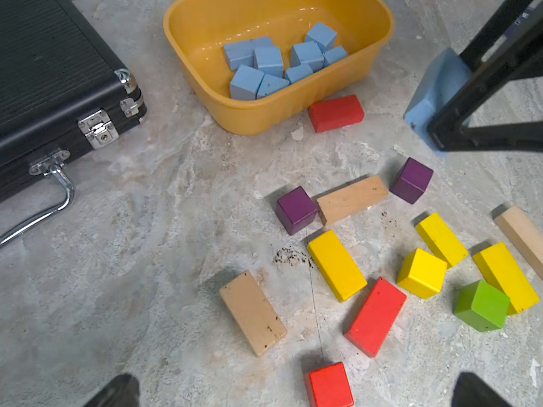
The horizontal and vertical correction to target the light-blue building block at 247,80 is 2.1 in to the left and 1.2 in up.
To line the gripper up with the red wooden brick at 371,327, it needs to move 2.6 in to the right.
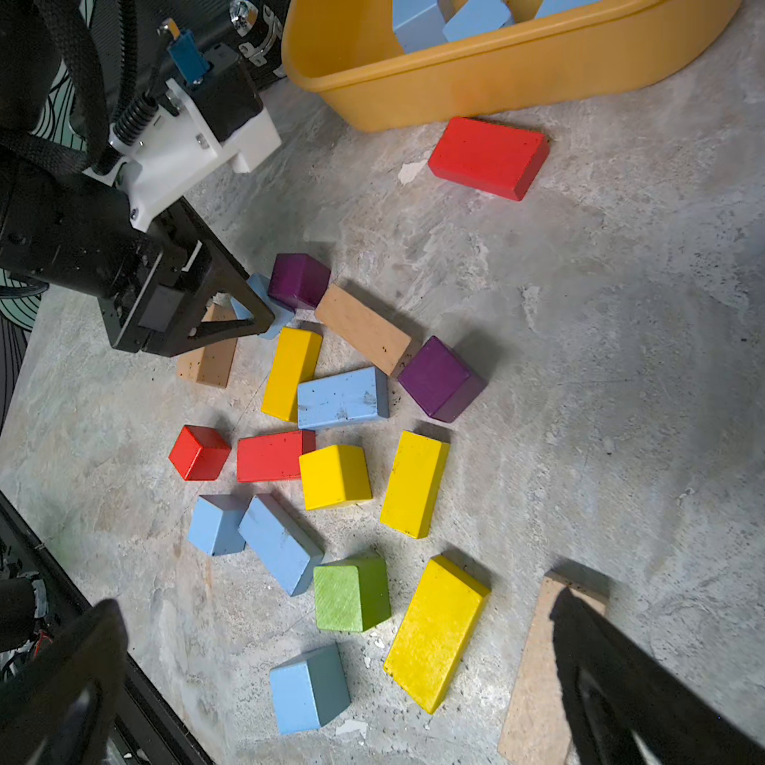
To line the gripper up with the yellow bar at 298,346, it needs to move 0.9 in to the left.
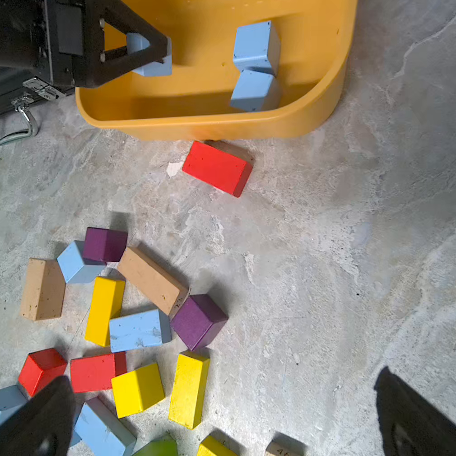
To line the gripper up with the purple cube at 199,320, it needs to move 0.6 in to the left.
